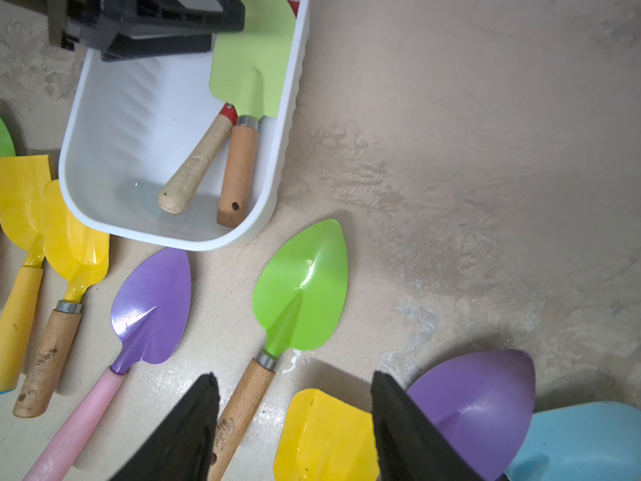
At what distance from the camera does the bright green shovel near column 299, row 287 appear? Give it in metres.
0.228

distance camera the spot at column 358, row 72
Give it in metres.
0.254

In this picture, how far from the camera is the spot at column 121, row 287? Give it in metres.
0.226

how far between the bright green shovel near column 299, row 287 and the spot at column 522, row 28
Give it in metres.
0.286

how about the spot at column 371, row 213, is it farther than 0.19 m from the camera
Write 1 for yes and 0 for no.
1

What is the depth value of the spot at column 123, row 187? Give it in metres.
0.227

